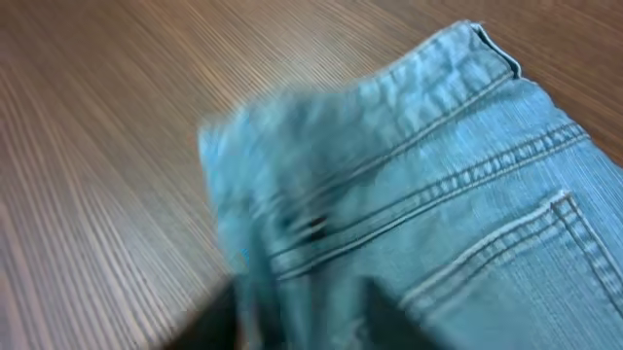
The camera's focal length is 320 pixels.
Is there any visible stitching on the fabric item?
Yes, lines of stitching run along its seams.
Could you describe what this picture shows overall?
A light blue denim garment lies on a brown wood-grain surface. Part of it near the middle is blurred, and dark, out-of-focus shapes show along the bottom edge. A pocket is visible on the right side of the garment.
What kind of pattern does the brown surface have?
It has a streaky wood-grain pattern of lighter and darker brown lines.
Depth to the spot at pixel 477,258, please. Round it. Reply in plain English.
Roughly 18 cm from the viewpoint.
i need the depth for the shorts at 467,195
Round it. Reply in plain English.
It's about 19 cm away.
Could you figure out which of the spot at pixel 349,263 and the spot at pixel 157,231 is farther away? Reply in plain English.
The spot at pixel 157,231 sits farther back.
